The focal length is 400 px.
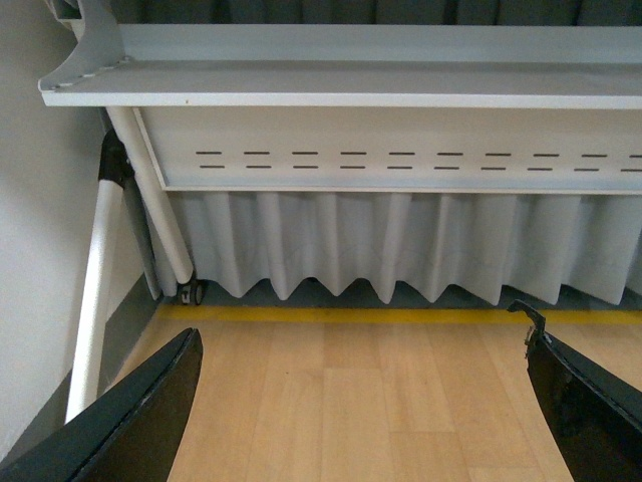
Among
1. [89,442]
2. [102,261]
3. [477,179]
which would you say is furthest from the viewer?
[477,179]

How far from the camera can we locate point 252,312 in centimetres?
93.9

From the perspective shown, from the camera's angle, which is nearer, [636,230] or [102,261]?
[102,261]

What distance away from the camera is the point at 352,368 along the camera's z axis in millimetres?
808

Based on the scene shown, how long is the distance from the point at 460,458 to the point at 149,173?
721 mm

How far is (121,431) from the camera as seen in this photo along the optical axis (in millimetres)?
67

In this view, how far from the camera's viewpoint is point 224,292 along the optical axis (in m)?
1.00

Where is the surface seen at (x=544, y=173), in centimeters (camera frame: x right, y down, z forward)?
(41.8, -13.8, 74.4)

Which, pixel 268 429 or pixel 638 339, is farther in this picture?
pixel 638 339

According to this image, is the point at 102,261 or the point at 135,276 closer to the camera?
the point at 102,261

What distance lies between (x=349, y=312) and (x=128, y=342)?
48.1 cm

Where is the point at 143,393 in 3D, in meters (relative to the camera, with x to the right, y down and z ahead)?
(-0.033, 0.027, 0.074)

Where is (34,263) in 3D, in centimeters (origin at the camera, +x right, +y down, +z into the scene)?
(-44.3, 2.6, 61.4)

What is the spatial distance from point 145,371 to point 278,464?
642 mm

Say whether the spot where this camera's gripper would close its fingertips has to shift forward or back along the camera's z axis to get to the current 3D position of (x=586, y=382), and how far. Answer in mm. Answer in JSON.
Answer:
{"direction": "back", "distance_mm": 23}

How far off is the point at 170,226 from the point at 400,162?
47.6 centimetres

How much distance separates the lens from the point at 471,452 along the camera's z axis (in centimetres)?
65.0

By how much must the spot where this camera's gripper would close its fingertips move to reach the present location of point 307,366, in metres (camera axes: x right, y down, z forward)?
(-0.036, 0.220, 0.710)

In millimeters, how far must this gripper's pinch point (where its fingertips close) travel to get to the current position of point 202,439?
672

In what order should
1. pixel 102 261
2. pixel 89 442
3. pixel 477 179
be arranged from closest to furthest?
pixel 89 442
pixel 102 261
pixel 477 179

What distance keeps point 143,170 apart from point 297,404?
1.662ft

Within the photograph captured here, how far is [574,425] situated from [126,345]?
34.16 inches

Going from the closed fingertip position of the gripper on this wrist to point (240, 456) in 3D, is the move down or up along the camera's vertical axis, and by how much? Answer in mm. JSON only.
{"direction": "down", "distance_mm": 317}

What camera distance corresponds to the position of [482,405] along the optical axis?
731 mm

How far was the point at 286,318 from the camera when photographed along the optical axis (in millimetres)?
925

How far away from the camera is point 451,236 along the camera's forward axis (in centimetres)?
88.8

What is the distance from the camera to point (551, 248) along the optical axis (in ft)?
2.80
